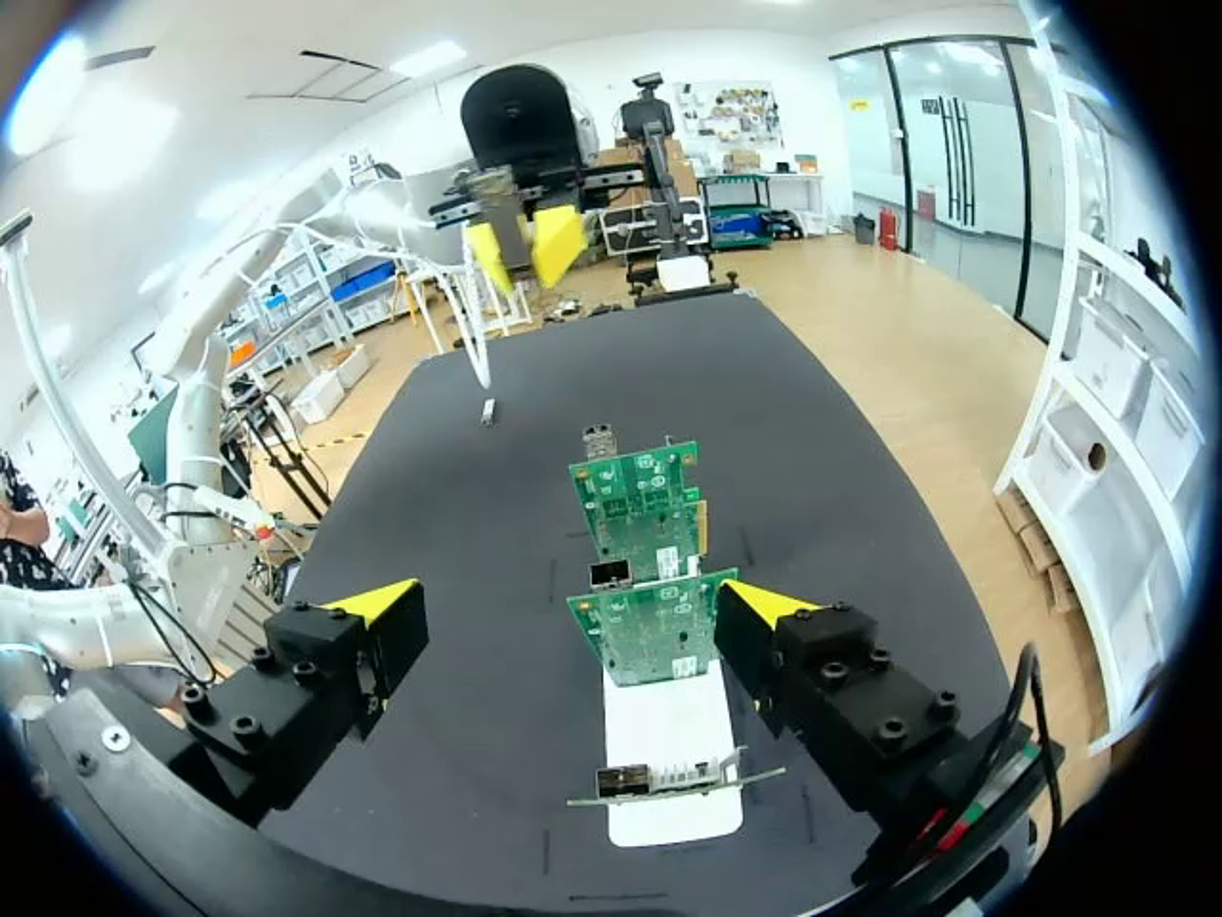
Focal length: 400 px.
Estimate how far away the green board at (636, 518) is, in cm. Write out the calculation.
Physical size ≈ 6.8 cm
Opposite edges: (589, 527), (706, 505)
Size in pixels = √((706 - 589)² + (527 - 505)²) = 119 px
Depth = focal length · physical size / size in pixels = 400 · 6.8 / 119 = 22.9 cm
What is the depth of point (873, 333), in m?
1.76
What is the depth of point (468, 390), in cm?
62.0
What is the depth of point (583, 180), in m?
0.20
